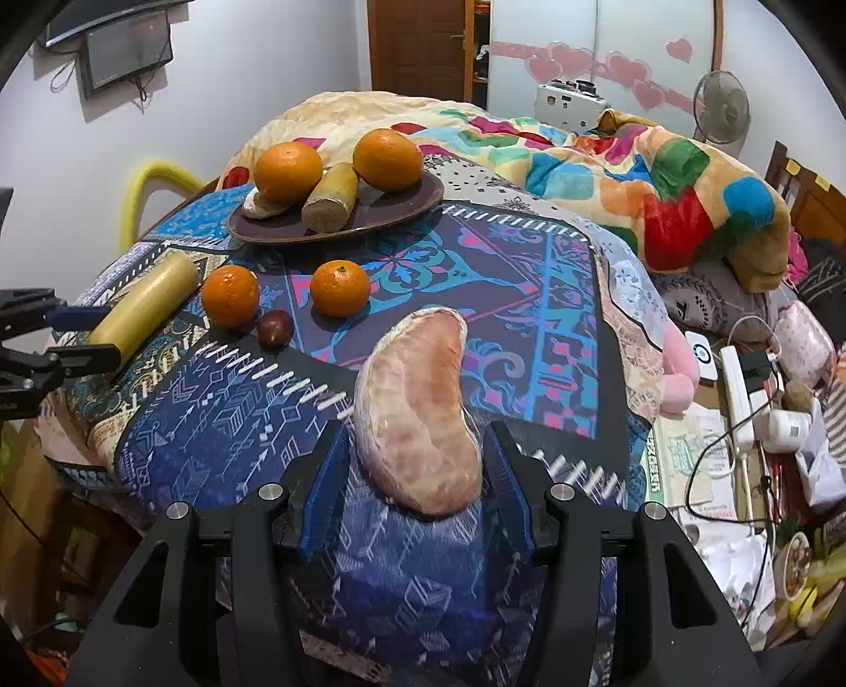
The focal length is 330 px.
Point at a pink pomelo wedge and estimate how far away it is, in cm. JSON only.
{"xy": [421, 418], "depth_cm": 11.4}
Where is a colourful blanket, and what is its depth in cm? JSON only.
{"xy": [608, 175], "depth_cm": 45.6}
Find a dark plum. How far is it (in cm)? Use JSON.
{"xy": [275, 328], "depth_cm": 15.6}
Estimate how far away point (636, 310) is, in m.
0.365
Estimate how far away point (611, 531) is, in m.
0.060
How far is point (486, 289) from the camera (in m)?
0.193
